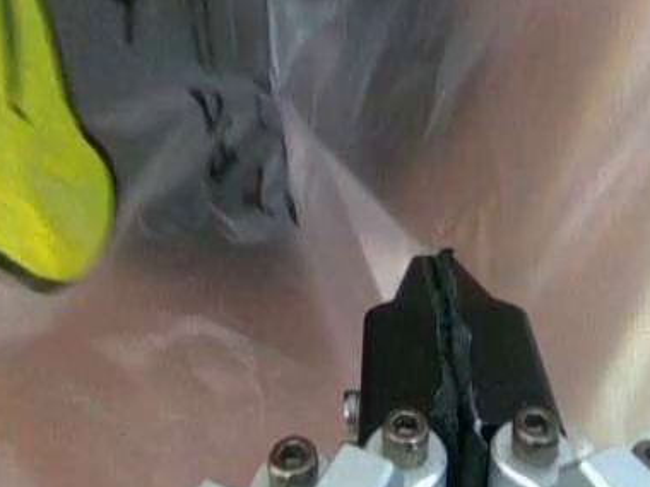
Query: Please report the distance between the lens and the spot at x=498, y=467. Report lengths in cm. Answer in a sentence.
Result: The z-distance from the camera to the spot at x=498, y=467 is 8.5 cm.
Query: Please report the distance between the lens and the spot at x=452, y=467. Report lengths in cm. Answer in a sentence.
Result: The z-distance from the camera to the spot at x=452, y=467 is 9.6 cm.
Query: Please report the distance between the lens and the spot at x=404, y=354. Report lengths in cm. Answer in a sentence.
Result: The z-distance from the camera to the spot at x=404, y=354 is 11.2 cm.
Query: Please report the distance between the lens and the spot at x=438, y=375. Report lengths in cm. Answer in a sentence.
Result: The z-distance from the camera to the spot at x=438, y=375 is 10.6 cm.
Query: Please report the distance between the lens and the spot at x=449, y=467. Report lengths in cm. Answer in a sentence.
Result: The z-distance from the camera to the spot at x=449, y=467 is 9.6 cm.
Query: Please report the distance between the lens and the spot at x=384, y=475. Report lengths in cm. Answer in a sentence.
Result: The z-distance from the camera to the spot at x=384, y=475 is 7.6 cm.
